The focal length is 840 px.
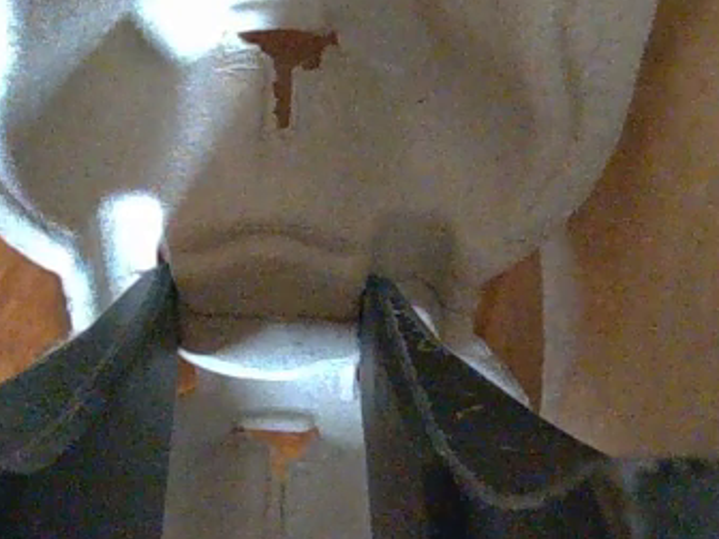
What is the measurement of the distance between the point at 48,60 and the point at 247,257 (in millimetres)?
44

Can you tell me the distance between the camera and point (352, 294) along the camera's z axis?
13.9cm

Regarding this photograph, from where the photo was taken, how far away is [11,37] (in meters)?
0.112

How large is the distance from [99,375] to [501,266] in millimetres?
72

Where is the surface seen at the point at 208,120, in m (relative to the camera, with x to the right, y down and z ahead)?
(-0.026, -0.026, 0.141)

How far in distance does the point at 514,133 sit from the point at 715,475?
0.335 ft

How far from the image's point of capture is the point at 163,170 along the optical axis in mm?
138

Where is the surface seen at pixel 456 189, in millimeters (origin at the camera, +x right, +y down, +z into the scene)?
(16, -14, 140)

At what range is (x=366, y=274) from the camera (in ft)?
0.460

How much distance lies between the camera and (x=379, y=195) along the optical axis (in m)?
0.139

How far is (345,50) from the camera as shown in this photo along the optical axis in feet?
0.483

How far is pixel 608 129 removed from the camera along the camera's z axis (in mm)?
126

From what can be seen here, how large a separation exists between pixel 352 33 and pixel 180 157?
0.038 m

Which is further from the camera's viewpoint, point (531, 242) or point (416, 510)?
point (531, 242)

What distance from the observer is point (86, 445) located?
2.90 inches

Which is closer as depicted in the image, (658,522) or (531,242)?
(658,522)

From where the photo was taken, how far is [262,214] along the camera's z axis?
0.135 meters

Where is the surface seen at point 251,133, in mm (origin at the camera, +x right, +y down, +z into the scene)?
(-18, -23, 140)
